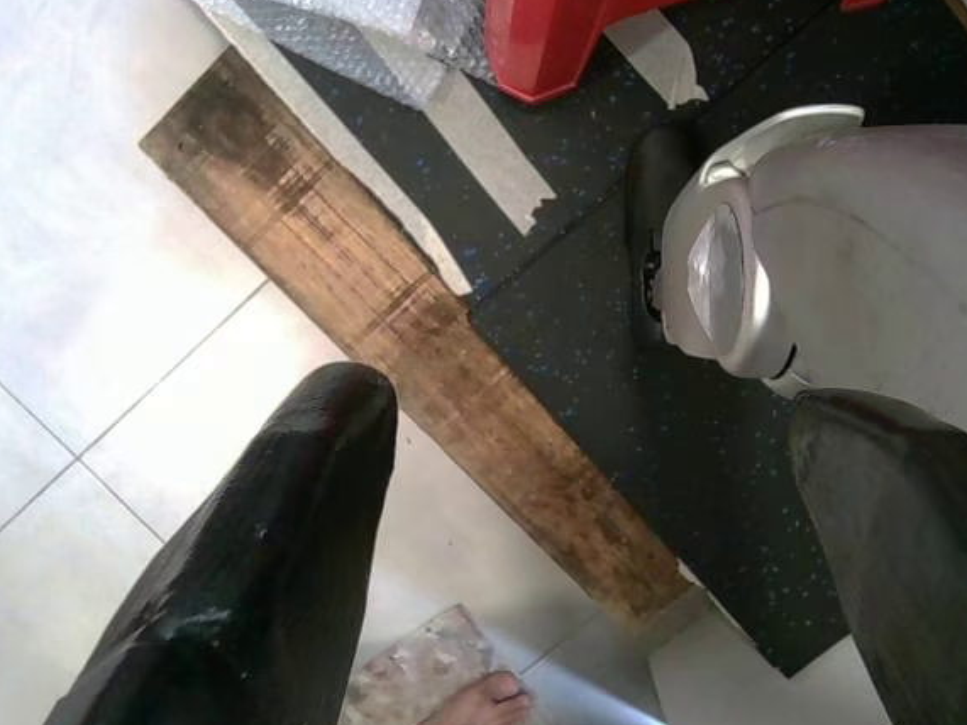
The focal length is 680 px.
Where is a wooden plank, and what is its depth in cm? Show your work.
Pixel: (229, 143)
Edges: (185, 97), (679, 591)
Size in pixels = √((679 - 185)² + (591 - 97)²) = 699 px
Actual size ≈ 68.1 cm
Distance = focal length × actual size / size in pixels = 680 × 68.1 / 699 = 66.2 cm
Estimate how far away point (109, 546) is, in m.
0.773
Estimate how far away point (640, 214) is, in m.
0.571
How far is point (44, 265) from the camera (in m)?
0.704
